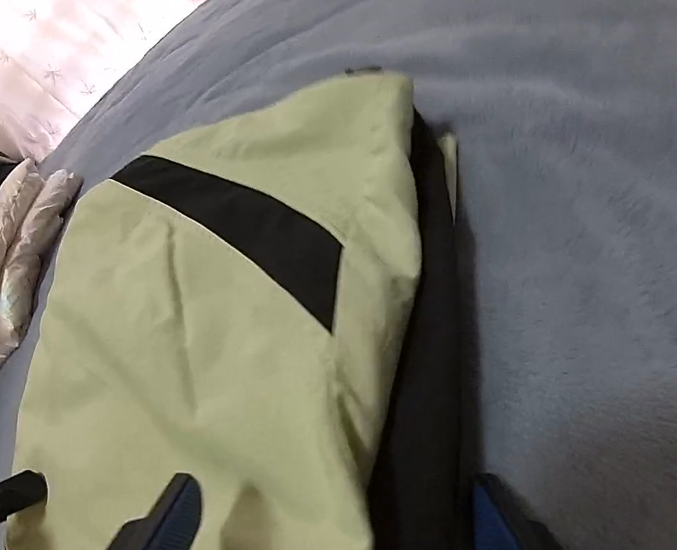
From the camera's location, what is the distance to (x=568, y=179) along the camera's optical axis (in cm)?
13.3

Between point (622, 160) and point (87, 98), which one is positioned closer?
point (622, 160)

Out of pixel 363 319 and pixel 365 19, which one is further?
pixel 365 19

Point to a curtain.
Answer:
(8,9)

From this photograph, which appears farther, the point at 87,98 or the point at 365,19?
the point at 87,98

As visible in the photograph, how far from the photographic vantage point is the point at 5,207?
0.445 m

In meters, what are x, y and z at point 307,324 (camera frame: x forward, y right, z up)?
(0.129, -0.010, -0.015)

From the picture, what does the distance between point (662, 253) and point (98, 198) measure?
31.6cm

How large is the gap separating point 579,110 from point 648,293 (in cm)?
8.7

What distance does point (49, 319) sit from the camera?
0.217m

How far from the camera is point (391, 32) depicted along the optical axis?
26.4cm

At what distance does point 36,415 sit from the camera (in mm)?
187

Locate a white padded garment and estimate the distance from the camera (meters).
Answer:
[1, 278], 0.419 meters

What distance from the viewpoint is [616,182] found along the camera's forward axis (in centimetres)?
12.1

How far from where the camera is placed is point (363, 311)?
12.0 centimetres

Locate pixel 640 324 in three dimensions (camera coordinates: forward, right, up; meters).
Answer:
(0.095, 0.084, -0.009)

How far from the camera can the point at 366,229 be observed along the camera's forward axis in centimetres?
13.9

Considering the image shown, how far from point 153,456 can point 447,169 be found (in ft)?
0.527

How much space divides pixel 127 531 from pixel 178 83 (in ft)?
1.852
